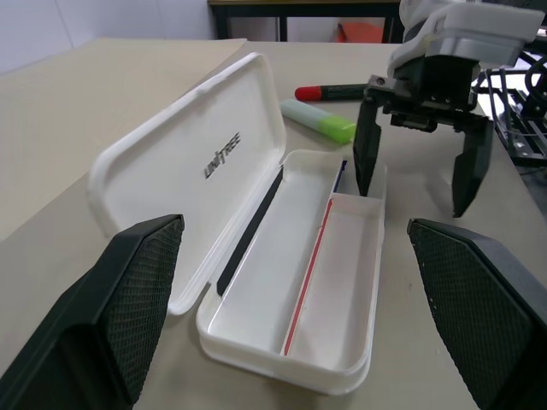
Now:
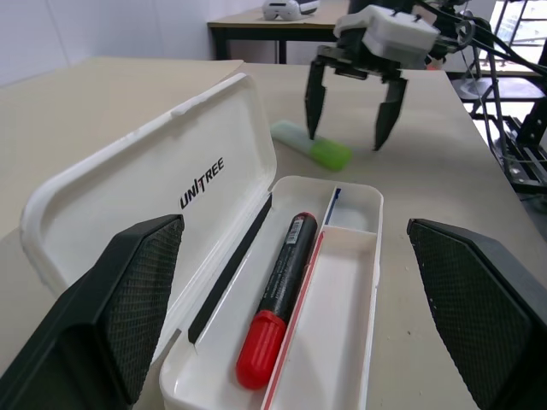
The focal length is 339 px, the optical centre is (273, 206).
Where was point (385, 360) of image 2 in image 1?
[390, 306]
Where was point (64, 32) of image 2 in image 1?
[68, 15]
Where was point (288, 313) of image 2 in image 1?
[303, 270]
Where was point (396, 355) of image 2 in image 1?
[399, 301]
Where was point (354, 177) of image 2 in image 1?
hidden
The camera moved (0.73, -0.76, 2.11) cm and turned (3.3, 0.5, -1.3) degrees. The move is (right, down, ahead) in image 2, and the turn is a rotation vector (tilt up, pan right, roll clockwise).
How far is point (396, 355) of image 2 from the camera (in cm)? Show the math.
Match in image 1: (399, 301)
Lens distortion: small
With the camera's turn undone = (399, 301) rotated by (-3.3, -0.5, 1.3) degrees = (395, 325)
Shift in y = 325 − 355 = -30 px
Pixels from centre = 325 − 206 = 119 px
Depth = (focal length × move down − pixels from centre × move ahead) ÷ shift = (339 × (-0.76) − 119 × 2.11) ÷ (-30) = (-257.64 − 251.09) ÷ (-30) = -508.73 ÷ (-30) = 17.0 cm
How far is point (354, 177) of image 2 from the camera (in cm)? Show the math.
Match in image 1: hidden, so can't triangulate
Depth ≈ 31.2 cm
